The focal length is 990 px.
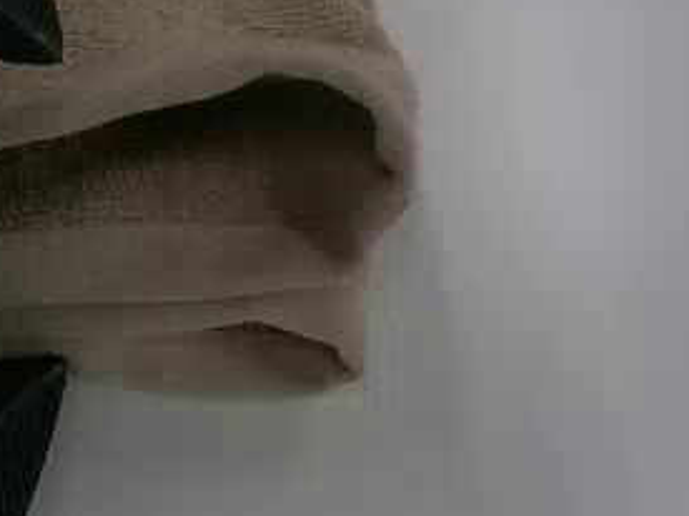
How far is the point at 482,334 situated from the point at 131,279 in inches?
3.43

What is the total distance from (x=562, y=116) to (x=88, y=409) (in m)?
0.161

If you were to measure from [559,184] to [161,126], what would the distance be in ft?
0.368

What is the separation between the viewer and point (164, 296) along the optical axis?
205mm

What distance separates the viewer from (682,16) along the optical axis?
331 mm

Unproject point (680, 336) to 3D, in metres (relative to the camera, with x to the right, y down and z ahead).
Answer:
(0.091, 0.021, 0.263)

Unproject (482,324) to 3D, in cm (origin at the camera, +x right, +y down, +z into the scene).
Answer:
(3.4, 1.6, 24.4)

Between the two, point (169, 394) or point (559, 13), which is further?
point (559, 13)

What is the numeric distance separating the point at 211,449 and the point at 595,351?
0.103m

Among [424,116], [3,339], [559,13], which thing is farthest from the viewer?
[559,13]

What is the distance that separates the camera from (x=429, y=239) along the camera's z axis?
25.1cm

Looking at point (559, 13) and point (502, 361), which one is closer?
point (502, 361)

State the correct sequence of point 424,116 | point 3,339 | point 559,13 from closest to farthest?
1. point 3,339
2. point 424,116
3. point 559,13

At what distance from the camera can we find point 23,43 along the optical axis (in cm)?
16.8

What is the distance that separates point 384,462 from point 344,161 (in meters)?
0.072

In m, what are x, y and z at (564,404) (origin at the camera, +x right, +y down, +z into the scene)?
(0.054, 0.036, 0.241)

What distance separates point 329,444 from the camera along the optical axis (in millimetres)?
216

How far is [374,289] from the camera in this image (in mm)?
239

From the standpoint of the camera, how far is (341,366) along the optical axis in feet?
0.741

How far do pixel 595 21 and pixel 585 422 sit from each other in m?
0.140

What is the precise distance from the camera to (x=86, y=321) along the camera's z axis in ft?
0.667

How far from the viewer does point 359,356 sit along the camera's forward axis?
0.227 metres

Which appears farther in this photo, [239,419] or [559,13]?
[559,13]
